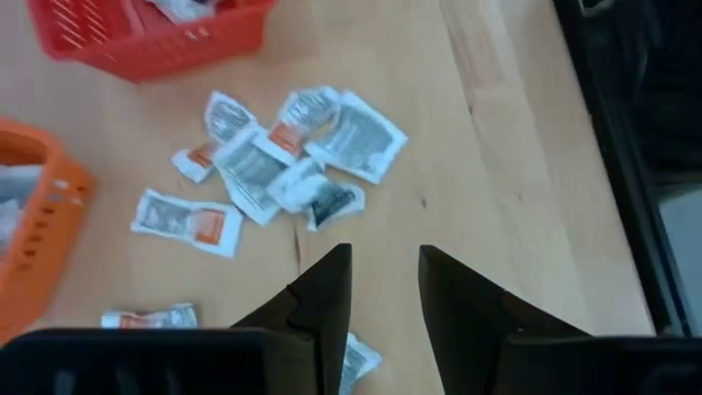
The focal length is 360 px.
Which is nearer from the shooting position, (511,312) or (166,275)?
(511,312)

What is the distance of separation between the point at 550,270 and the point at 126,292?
0.272 meters

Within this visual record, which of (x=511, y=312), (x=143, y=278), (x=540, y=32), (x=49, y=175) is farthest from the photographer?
(x=540, y=32)

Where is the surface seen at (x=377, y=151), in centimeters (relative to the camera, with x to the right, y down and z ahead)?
(1.5, -3.2, 23.4)

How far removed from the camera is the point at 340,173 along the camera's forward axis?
232 mm

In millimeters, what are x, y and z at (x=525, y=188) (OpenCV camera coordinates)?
(120, -9, 248)

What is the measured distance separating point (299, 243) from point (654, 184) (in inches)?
10.45

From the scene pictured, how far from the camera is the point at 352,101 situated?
236mm

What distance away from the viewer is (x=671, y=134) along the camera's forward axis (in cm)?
26.9

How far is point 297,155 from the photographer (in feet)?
0.746

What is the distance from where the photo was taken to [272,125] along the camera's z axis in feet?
0.757

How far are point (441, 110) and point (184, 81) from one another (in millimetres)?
173

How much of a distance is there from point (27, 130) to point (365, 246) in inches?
7.27

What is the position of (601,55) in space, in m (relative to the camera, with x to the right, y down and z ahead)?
(0.190, -0.112, 0.269)

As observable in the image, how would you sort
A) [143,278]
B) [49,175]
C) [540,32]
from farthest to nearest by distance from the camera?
[540,32] → [143,278] → [49,175]

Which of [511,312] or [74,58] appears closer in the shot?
[511,312]

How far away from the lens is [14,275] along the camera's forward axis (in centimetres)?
16.9

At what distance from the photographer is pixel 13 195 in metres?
0.199

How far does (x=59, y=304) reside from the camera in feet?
0.669

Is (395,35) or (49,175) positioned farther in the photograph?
(395,35)

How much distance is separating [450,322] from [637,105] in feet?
0.938

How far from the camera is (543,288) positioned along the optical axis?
9.45 inches

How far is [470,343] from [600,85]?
10.93 inches
